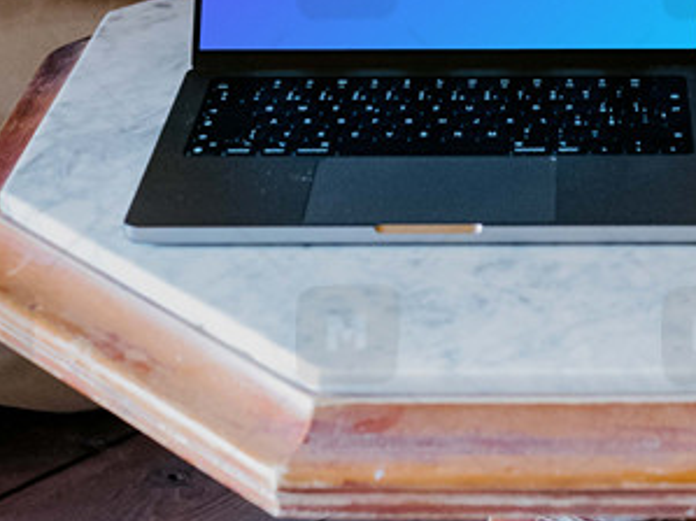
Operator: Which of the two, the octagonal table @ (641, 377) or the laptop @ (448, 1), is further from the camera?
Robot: The laptop
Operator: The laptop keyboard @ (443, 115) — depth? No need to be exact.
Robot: 5 feet
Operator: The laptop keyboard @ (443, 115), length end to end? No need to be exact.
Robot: 1 foot
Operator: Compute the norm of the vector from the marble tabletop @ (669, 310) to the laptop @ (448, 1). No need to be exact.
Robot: 1 foot
